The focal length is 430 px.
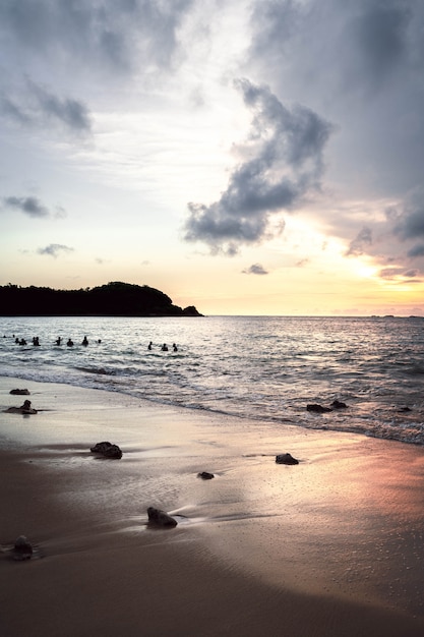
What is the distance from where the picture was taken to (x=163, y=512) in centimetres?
424

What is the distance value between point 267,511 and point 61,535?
211cm

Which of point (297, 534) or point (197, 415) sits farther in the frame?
point (197, 415)

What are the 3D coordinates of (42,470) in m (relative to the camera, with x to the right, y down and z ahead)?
(-2.28, 2.05, 5.73)

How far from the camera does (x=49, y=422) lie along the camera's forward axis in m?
8.91

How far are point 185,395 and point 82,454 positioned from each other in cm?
827

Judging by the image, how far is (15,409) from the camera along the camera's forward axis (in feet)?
32.1

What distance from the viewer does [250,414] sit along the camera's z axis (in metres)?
11.5

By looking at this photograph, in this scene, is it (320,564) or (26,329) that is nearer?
(320,564)

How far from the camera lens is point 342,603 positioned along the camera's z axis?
9.59 ft

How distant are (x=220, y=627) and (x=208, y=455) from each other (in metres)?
4.43

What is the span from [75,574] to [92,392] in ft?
37.6

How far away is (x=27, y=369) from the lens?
21266 mm

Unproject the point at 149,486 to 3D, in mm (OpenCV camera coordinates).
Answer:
(-771, 2091, 5293)

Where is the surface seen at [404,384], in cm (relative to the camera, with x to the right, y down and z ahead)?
(855, 292, 1895)

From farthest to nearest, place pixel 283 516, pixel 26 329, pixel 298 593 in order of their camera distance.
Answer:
pixel 26 329
pixel 283 516
pixel 298 593

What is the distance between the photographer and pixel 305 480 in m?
5.70

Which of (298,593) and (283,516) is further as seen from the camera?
(283,516)

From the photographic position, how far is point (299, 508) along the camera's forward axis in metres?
4.69

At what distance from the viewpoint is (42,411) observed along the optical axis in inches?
398

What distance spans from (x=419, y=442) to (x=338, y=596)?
675cm

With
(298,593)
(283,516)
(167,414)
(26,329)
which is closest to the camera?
(298,593)

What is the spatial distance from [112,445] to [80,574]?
356 centimetres
